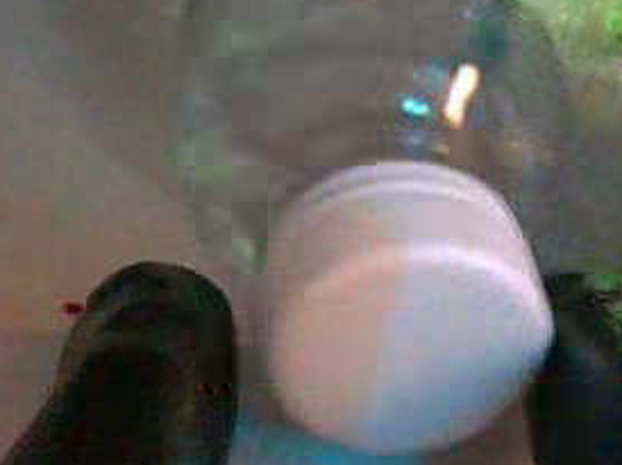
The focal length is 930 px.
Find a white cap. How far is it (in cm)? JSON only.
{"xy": [402, 284], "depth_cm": 8.5}
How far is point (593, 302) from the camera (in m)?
0.089
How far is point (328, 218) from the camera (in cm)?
8.9
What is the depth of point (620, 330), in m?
0.083
